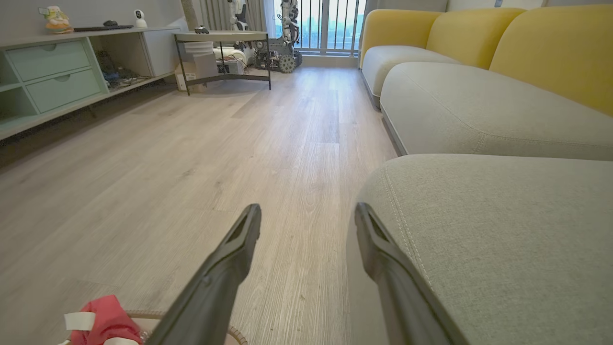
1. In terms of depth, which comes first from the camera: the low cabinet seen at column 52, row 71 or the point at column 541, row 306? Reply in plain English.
From the camera's viewpoint, the closer of the low cabinet seen at column 52, row 71 and the point at column 541, row 306 is the point at column 541, row 306.
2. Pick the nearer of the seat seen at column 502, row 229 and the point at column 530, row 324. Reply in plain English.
Between the seat seen at column 502, row 229 and the point at column 530, row 324, the one closer to the camera is the point at column 530, row 324.
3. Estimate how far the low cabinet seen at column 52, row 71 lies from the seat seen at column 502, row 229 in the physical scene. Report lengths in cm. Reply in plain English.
Between the seat seen at column 502, row 229 and the low cabinet seen at column 52, row 71, the distance is 185.7 cm.
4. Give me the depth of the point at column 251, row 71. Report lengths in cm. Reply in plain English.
Along the camera's viewing axis, the point at column 251, row 71 is 300.9 cm out.
